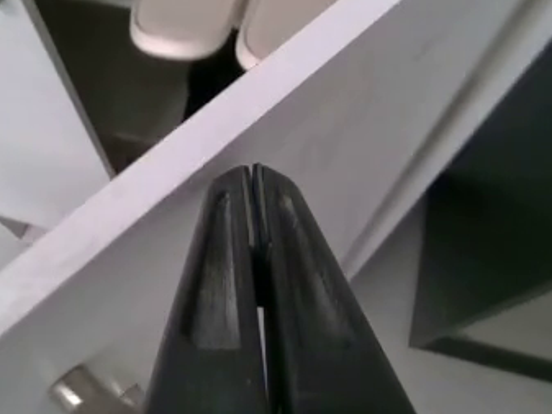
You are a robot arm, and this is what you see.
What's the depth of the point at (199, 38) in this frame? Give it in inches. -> 17.1 in
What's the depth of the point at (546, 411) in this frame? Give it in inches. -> 37.7 in
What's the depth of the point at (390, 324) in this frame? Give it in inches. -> 39.9 in
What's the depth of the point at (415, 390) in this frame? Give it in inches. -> 38.0 in
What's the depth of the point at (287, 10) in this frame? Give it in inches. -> 17.5 in
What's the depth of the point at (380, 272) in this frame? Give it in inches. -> 41.3 in
